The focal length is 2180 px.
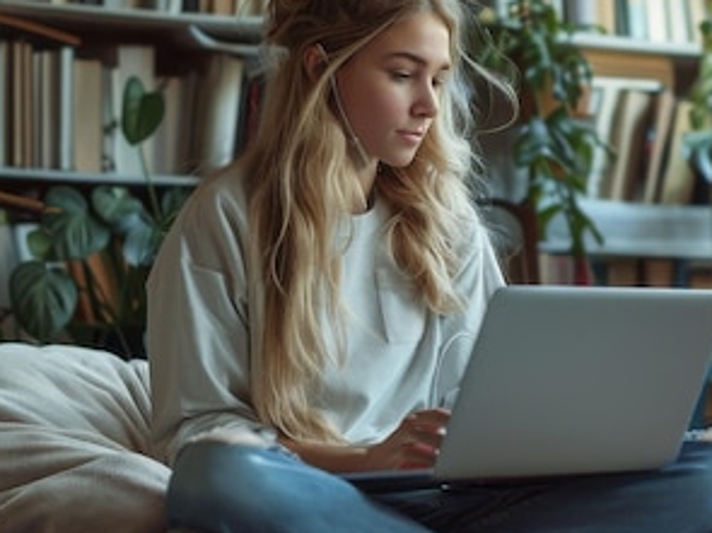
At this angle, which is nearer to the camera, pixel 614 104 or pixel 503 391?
pixel 503 391

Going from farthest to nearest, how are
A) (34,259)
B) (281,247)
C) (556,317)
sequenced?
(34,259) > (281,247) > (556,317)

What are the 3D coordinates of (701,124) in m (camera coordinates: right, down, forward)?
(0.75, -0.31, 4.74)

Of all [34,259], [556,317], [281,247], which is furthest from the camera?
[34,259]

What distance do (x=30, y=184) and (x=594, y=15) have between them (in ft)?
4.24

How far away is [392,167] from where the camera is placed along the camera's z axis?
3.01 meters

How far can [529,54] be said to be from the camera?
4534 millimetres

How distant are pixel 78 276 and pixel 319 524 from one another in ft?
7.21

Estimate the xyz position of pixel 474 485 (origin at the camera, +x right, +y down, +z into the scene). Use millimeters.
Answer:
(143, 265, 2630)

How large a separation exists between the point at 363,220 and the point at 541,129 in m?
1.67

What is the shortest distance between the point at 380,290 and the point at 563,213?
1853 millimetres

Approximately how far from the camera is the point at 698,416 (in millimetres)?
4166

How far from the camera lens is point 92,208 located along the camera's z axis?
446cm

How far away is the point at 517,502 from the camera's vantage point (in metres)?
2.61

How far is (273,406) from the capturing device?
2.74 metres

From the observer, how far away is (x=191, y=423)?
8.90 feet

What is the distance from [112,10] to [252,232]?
182 centimetres

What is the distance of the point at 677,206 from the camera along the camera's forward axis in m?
4.83

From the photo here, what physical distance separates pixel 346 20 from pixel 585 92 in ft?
6.06

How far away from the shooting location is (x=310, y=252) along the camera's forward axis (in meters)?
2.81

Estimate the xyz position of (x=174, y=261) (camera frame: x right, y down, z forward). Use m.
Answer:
(-0.23, -0.01, 2.77)

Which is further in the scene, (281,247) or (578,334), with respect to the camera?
(281,247)
